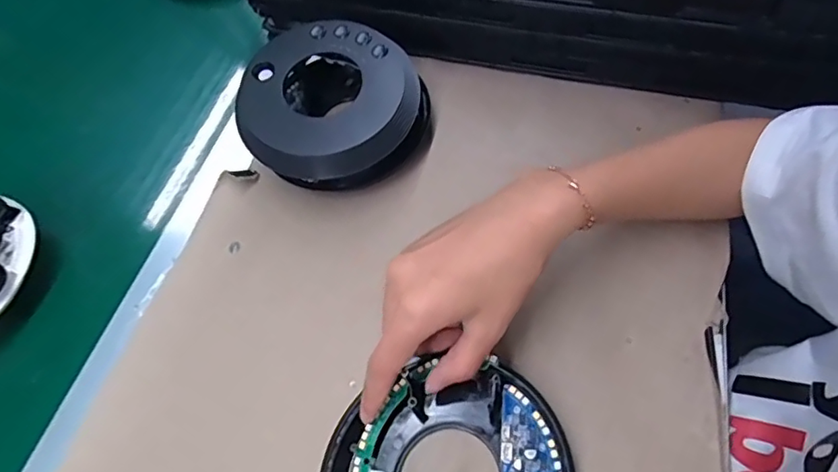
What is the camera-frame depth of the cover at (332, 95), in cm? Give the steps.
Edges: (235, 105), (429, 105)
Actual size across the view ≈ 14.5 cm
Size in the image = 429 − 235 = 194 px
Focal length ≈ 530 px
Distance from the camera = focal length × actual size / size in the image = 530 × 14.5 / 194 = 39.6 cm
